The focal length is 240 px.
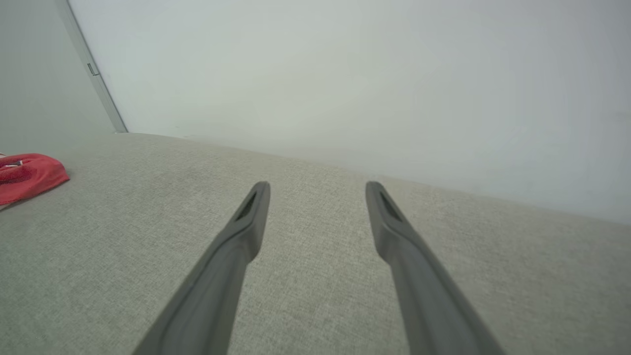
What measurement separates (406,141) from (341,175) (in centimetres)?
19.5

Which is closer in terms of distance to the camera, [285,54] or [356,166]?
[285,54]

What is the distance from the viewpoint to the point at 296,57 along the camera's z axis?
17.77 inches

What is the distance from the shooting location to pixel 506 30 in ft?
1.02

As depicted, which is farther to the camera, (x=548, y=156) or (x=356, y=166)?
(x=356, y=166)

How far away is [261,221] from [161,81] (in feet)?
2.37

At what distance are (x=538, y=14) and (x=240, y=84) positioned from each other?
51.4 centimetres

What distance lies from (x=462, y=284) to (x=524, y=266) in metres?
0.06

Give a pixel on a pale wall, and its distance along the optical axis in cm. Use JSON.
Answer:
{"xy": [344, 73], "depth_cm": 42.8}

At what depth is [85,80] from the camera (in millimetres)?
707

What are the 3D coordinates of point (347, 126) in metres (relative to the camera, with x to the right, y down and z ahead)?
(0.066, -0.096, 0.477)

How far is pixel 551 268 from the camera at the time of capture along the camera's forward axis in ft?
0.59

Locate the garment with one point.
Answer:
[27, 174]

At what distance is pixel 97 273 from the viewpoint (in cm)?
18.8

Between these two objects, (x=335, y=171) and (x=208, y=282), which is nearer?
(x=208, y=282)

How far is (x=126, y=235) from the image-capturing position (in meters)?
0.22

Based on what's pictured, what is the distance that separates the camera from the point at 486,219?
23.3 centimetres

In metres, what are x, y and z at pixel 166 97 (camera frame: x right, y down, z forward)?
(-0.412, -0.215, 0.661)

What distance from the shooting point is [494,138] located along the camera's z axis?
38.2cm
